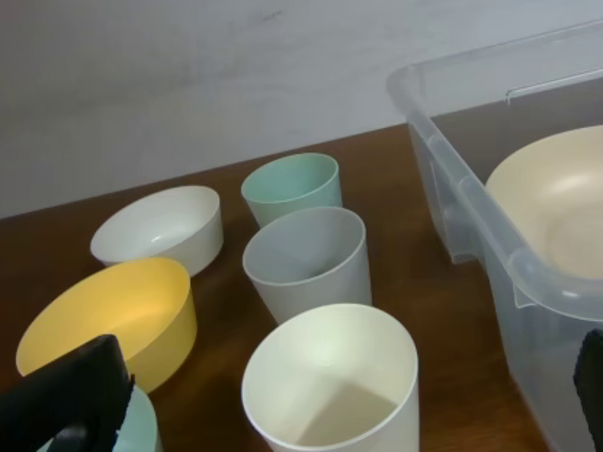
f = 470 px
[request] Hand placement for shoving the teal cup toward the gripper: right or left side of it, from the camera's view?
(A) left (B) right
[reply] A
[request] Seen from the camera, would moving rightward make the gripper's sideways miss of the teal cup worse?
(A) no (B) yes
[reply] B
